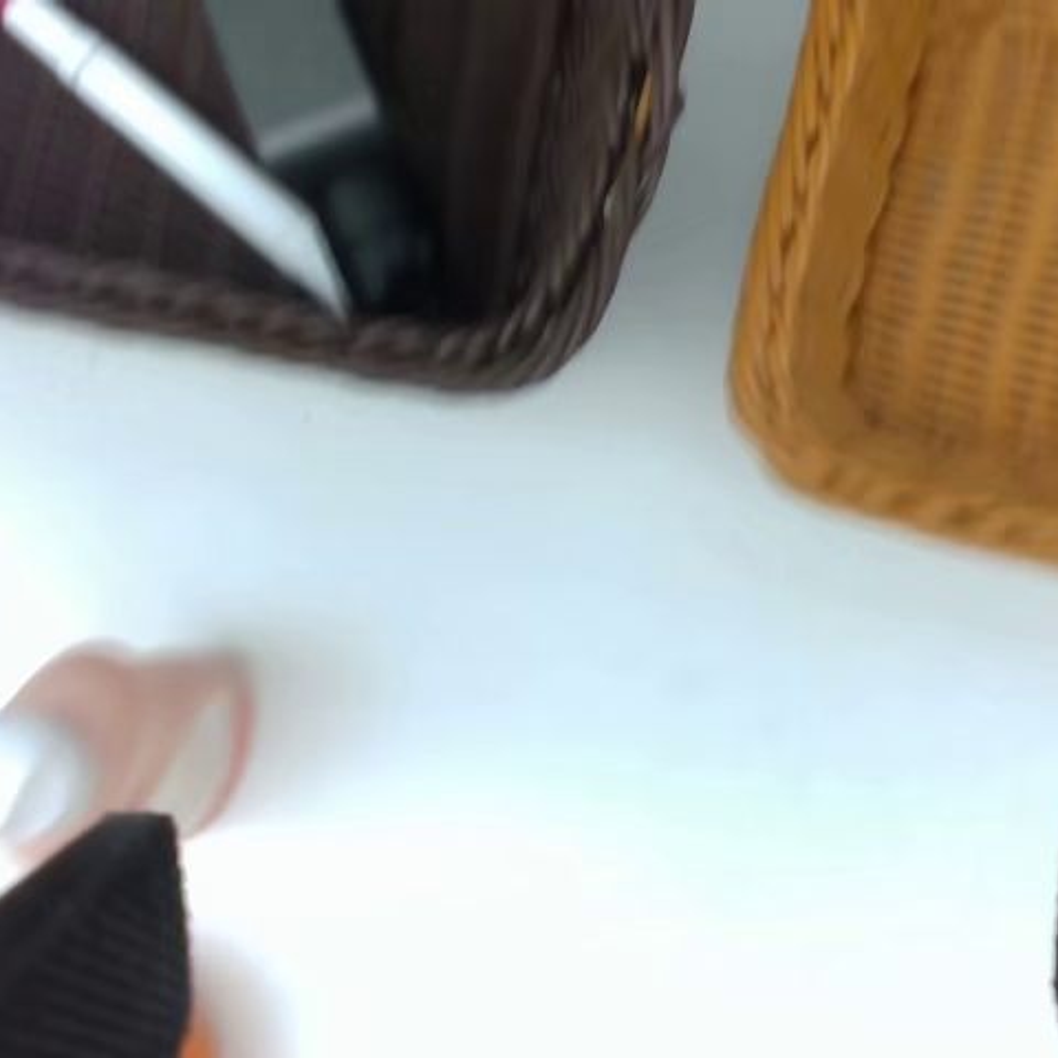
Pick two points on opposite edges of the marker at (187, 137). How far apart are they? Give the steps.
Real size: about 2.0 cm
Endpoints: (160, 169), (203, 119)
Size in pixels = sqrt((203 - 160)^2 + (169 - 119)^2) = 66 px
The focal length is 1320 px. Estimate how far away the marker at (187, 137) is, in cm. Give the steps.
Distance from the camera = focal length * real size / size in pixels = 1320 * 2.0 / 66 = 40.0 cm
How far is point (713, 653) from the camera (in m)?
0.385
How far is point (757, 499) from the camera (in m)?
0.390
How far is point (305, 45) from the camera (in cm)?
32.8
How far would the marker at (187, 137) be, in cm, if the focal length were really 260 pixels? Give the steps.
Distance from the camera = focal length * real size / size in pixels = 260 * 2.0 / 66 = 7.9 cm
